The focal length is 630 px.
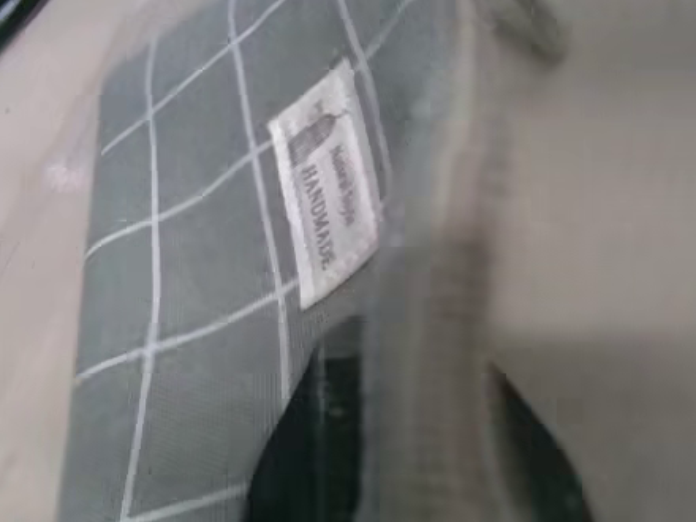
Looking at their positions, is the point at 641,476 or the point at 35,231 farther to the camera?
the point at 35,231

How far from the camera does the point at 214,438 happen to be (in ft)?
0.364

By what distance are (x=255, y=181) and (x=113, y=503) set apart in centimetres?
7.3

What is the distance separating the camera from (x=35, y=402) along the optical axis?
164mm

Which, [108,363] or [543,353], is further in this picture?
[108,363]

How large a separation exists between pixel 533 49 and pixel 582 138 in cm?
2.2

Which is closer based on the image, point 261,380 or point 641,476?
point 641,476

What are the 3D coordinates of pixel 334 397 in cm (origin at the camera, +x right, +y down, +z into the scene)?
(-0.2, 1.6, 7.4)

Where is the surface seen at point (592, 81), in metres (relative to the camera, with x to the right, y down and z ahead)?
(0.046, -0.034, 0.121)

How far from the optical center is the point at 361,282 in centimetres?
10.6

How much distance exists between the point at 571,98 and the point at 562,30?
19 mm

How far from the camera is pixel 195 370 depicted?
0.122m

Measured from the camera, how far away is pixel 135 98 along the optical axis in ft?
0.622

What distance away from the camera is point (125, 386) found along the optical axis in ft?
0.432

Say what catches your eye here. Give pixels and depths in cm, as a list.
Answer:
- white label [325, 184]: 12.4 cm

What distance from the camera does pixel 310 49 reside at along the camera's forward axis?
0.145m

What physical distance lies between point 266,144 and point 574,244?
0.234 ft

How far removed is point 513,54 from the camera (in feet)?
0.396
